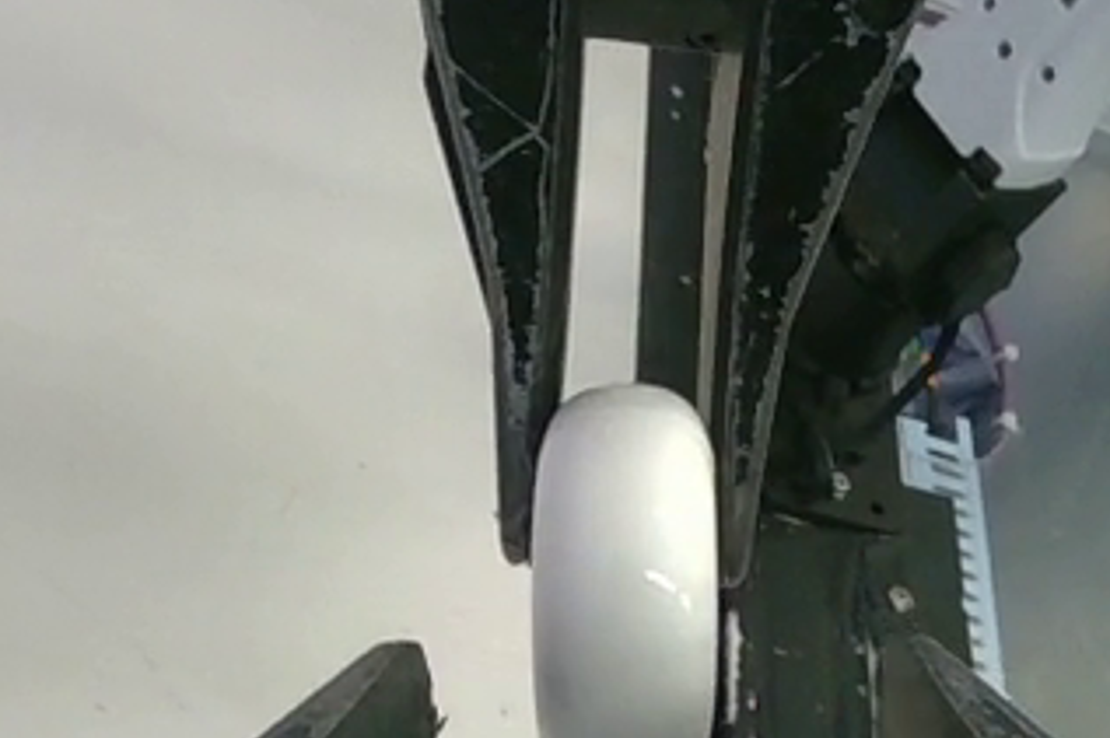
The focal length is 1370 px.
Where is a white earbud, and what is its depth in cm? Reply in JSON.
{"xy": [628, 470], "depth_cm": 14.8}
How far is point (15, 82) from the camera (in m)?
0.525
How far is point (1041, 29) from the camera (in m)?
0.475
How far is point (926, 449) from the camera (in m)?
0.629
